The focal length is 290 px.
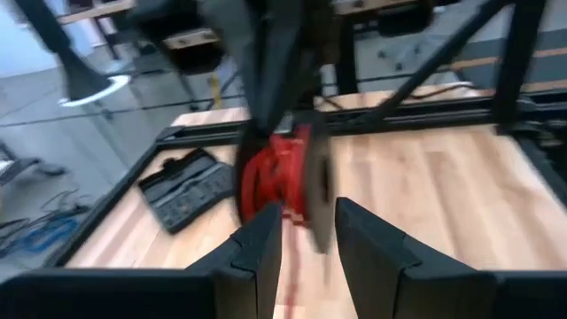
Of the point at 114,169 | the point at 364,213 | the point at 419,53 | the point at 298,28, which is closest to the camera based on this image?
the point at 364,213

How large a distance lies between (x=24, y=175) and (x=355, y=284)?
3.423 metres

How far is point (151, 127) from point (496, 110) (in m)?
2.873

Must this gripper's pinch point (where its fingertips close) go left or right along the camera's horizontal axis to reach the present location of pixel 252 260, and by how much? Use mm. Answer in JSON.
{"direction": "left", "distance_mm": 17}

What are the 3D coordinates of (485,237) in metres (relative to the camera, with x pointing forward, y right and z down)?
(0.362, 0.253, 0.096)

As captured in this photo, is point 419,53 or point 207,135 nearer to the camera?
point 207,135

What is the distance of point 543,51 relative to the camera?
2256 millimetres

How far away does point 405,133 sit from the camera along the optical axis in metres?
0.574

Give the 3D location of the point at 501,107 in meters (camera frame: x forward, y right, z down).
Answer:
(0.511, 0.388, -0.098)

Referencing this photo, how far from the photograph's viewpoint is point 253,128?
0.146m

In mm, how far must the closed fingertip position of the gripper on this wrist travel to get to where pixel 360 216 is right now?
26

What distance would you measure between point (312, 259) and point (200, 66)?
0.292 metres

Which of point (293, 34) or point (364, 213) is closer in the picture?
point (364, 213)

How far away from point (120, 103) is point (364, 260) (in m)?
4.057

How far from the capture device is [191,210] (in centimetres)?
50.0

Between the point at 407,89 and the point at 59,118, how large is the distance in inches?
166.97

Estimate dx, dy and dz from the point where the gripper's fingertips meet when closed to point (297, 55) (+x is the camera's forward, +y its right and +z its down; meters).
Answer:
(0.047, -0.004, -0.077)

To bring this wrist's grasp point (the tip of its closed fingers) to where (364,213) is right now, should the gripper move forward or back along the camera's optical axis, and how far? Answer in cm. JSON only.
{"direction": "back", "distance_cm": 2.0}

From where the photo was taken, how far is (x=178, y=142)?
2.329 feet

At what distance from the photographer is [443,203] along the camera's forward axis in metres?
0.418

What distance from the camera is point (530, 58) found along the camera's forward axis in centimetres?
45.2

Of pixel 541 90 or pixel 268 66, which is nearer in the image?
pixel 268 66

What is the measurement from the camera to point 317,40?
0.163 metres

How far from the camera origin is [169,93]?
3.407 m

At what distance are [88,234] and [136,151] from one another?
7.045 ft

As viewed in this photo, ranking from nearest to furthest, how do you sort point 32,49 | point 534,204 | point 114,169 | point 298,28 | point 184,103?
1. point 298,28
2. point 534,204
3. point 114,169
4. point 184,103
5. point 32,49

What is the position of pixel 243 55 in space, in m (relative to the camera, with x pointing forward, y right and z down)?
(0.155, -0.023, -0.058)
